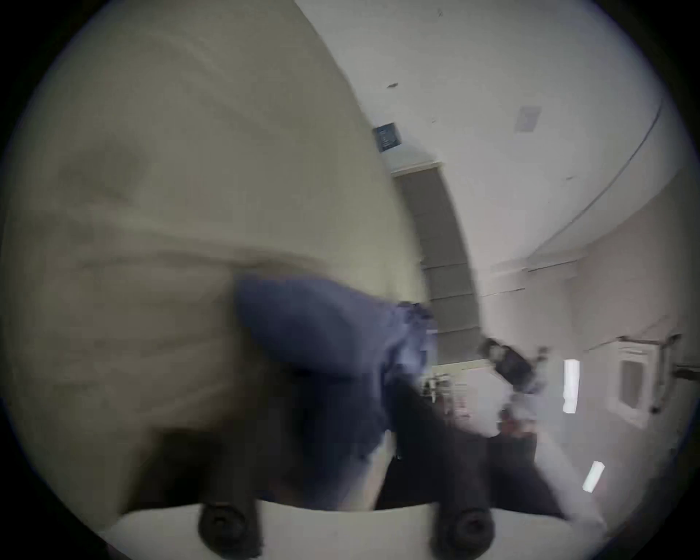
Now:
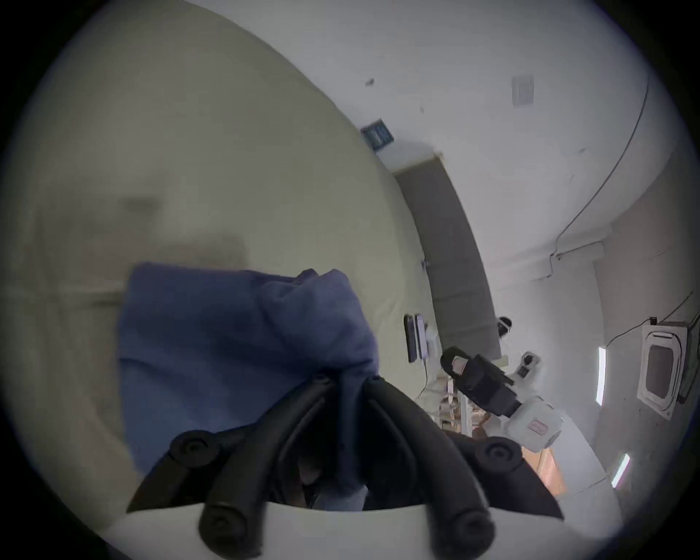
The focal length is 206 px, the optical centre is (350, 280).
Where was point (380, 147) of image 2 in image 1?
[386, 149]
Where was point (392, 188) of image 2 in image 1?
[395, 191]
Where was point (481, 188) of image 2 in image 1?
[469, 201]
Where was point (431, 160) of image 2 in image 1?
[430, 168]
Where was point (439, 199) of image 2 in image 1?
[437, 207]
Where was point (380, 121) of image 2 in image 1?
[392, 124]
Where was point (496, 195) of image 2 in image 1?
[482, 209]
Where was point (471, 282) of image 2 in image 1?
[461, 287]
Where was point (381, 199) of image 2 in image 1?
[392, 200]
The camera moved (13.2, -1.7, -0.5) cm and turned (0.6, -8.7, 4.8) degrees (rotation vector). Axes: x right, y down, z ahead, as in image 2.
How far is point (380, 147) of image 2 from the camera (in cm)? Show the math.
Match in image 1: (386, 149)
Lens distortion: too large to triangulate
Depth by eye ≈ 101.5 cm
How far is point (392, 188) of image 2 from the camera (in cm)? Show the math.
Match in image 1: (395, 191)
Lens distortion: too large to triangulate
Depth by eye ≈ 93.4 cm
